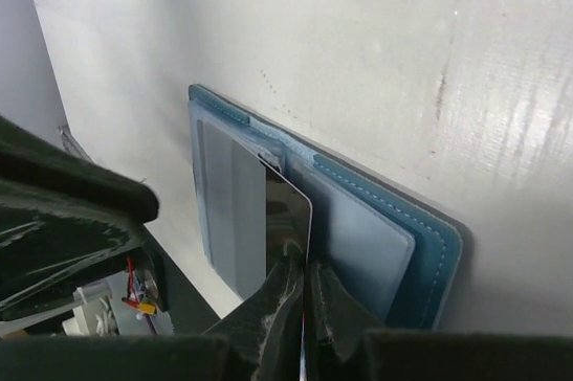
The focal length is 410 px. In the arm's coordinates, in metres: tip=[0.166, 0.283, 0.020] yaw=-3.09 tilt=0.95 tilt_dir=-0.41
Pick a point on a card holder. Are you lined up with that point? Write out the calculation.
Card holder: at (394, 253)
Spot straight below the gripper: (330, 254)
Error right in the picture ≈ 0.034 m
Error up in the picture ≈ 0.020 m
Picture right, in the arm's axes = (cos(yaw), sin(yaw)) = (cos(-3.09), sin(-3.09)) = (-0.999, -0.052)
Picture up, in the arm's axes = (-sin(yaw), cos(yaw)) = (0.052, -0.999)
Move = error right × picture right + error up × picture up = 0.034 × (-0.999, -0.052) + 0.020 × (0.052, -0.999) = (-0.033, -0.022) m
Target = tip + move = (0.166, 0.283) + (-0.033, -0.022) = (0.133, 0.261) m
Length of the move = √((-0.033)² + (-0.022)²) = 0.040 m
Lined up (within 0.02 m)? 0.040 ≥ 0.02, so no
